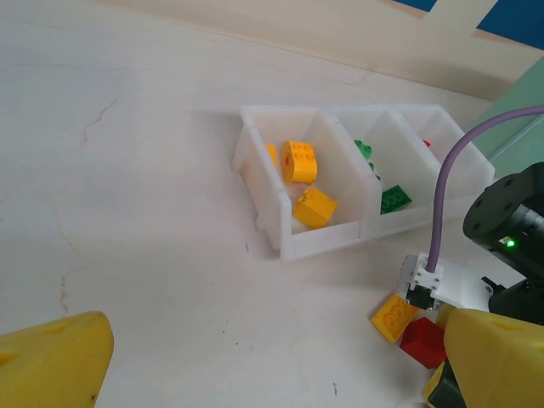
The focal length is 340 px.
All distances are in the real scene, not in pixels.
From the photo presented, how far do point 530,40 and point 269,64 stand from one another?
2.038 feet

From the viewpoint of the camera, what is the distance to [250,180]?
0.405 meters

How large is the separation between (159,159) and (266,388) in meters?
0.276

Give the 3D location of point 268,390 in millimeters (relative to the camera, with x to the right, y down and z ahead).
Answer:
(-4, 167, 297)

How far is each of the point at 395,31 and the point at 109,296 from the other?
2.318 ft

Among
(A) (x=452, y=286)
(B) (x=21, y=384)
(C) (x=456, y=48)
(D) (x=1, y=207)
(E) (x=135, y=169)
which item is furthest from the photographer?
(C) (x=456, y=48)

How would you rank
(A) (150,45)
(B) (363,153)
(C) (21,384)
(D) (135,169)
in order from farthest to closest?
(A) (150,45), (B) (363,153), (D) (135,169), (C) (21,384)

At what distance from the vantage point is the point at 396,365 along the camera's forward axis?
34.8cm

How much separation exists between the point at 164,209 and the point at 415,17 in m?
0.630

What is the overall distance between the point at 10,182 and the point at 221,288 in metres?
0.236

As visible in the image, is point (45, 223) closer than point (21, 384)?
No

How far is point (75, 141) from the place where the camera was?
38.1 cm

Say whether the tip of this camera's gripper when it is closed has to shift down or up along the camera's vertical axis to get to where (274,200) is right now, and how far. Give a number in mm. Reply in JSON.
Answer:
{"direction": "up", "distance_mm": 38}

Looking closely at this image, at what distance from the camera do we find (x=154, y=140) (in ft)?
1.370

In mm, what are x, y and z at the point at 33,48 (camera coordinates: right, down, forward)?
(-320, -209, 443)

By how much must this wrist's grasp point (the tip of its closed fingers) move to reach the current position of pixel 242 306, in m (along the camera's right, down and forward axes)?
(-0.031, 0.068, 0.240)

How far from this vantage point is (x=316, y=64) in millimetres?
648

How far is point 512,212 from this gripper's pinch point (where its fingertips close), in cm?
20.0

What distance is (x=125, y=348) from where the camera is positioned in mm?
282

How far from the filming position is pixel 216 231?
37.2cm

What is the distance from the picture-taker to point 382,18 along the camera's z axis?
656mm

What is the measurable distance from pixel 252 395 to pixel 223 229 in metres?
0.168

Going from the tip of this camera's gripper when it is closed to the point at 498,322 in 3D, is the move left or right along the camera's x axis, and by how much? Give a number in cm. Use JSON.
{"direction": "right", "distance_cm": 5.4}

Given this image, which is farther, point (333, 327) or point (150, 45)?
point (150, 45)

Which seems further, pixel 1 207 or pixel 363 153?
pixel 363 153

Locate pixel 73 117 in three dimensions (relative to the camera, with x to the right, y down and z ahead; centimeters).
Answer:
(-24.0, -10.4, 39.9)

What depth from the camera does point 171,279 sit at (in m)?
0.327
